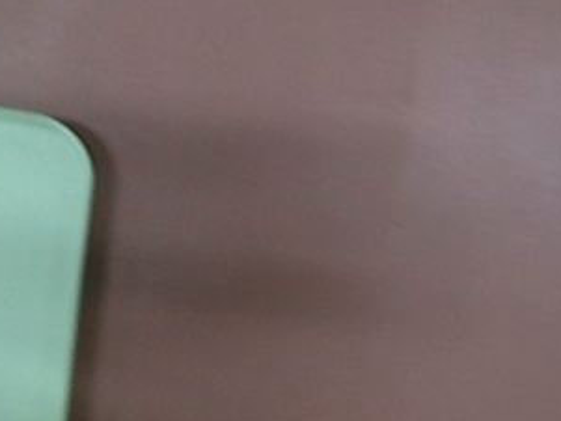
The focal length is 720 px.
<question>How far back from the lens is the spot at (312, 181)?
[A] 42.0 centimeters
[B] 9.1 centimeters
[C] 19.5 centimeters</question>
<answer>A</answer>
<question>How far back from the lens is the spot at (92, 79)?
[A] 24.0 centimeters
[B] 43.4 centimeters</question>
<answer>B</answer>
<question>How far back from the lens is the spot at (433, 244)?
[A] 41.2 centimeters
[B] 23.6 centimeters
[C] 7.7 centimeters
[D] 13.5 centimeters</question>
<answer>A</answer>
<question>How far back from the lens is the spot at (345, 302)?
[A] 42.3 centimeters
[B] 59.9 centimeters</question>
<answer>A</answer>
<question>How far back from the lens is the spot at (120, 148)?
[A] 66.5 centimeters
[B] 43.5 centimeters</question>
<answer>B</answer>
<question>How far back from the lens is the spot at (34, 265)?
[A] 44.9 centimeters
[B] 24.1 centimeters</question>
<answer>A</answer>
